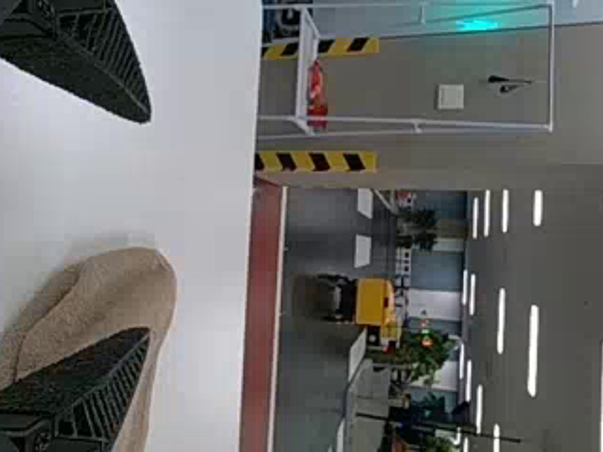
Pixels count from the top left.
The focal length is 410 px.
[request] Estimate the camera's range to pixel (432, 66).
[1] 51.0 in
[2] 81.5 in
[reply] [2] 81.5 in
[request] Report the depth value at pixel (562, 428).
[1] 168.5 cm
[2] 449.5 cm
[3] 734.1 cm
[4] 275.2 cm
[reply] [2] 449.5 cm
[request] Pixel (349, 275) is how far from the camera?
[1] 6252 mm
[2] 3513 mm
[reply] [1] 6252 mm
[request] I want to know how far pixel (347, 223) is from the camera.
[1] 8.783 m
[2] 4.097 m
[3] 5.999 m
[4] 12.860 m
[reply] [3] 5.999 m
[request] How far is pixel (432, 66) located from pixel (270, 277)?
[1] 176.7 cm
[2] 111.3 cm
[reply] [1] 176.7 cm
